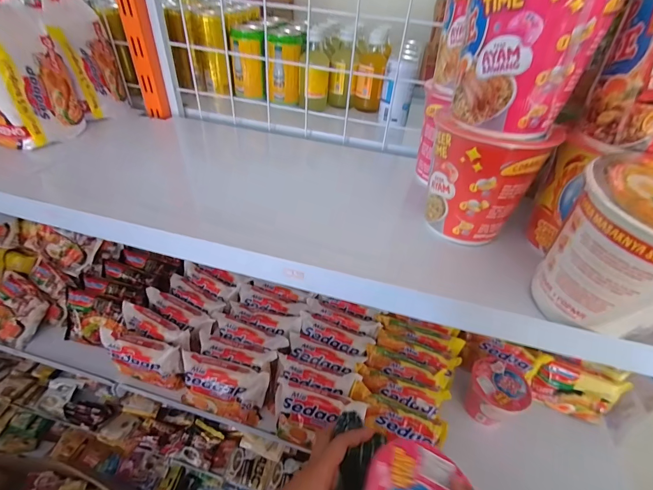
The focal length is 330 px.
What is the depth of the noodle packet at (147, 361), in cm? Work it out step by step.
Opposite edges: (103, 345), (182, 371)
Physical span ≈ 14.7 cm
Apparent span = √((182 - 103)² + (371 - 345)²) = 83 px
Distance from the camera = focal length × physical span / apparent span = 330 × 14.7 / 83 = 58.4 cm
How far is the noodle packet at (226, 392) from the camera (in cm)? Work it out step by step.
Opposite edges: (183, 376), (265, 399)
Physical span ≈ 14.0 cm
Apparent span = √((265 - 183)² + (399 - 376)²) = 85 px
Distance from the camera = focal length × physical span / apparent span = 330 × 14.0 / 85 = 54.4 cm
